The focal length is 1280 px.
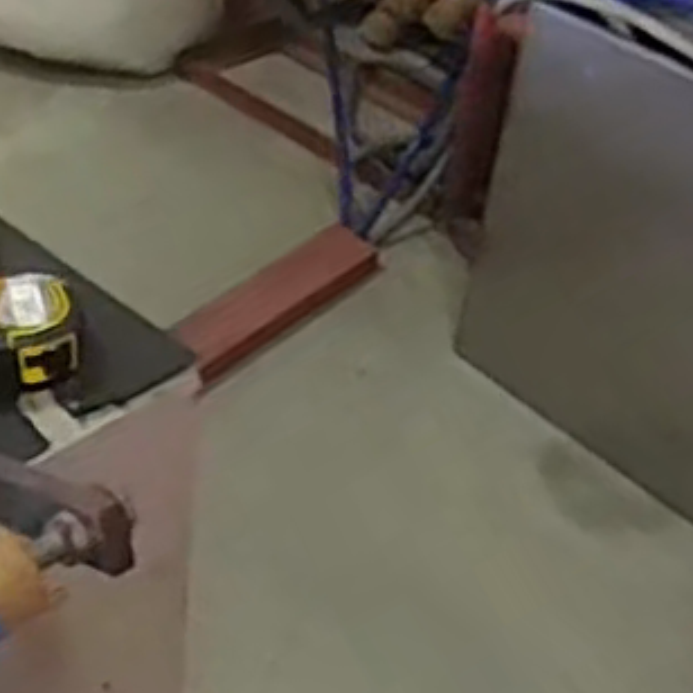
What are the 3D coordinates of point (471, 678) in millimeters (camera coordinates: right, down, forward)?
(149, 399, 1558)

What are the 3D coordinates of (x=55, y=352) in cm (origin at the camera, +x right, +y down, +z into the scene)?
(-15.5, 0.3, 67.6)

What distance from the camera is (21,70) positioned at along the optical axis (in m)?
2.645

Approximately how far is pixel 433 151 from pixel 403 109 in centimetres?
33.5

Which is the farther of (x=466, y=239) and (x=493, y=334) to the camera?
(x=466, y=239)

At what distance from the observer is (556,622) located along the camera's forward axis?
5.142ft

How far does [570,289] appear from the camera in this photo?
5.859ft

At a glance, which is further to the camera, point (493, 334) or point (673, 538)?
point (493, 334)

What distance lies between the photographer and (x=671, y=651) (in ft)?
4.992

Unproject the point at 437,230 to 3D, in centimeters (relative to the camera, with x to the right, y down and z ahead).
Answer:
(15.5, -19.8, 219.7)

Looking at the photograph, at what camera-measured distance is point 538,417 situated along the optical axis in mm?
1850

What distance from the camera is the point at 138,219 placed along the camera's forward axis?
8.947ft

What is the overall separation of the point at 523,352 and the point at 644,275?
0.219 meters

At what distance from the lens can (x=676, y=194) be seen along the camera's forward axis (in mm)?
1645

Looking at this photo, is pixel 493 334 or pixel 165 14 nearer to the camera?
pixel 493 334

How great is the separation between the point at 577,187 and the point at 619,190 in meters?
0.061

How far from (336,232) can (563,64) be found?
576mm

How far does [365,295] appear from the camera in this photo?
2.053 m

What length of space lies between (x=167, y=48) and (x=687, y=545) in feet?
4.891

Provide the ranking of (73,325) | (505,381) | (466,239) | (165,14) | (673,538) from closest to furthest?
(73,325) < (673,538) < (505,381) < (466,239) < (165,14)

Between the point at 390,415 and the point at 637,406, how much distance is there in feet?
1.345

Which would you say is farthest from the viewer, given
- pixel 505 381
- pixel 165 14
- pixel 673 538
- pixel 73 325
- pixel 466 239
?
pixel 165 14

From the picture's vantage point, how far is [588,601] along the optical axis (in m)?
1.579
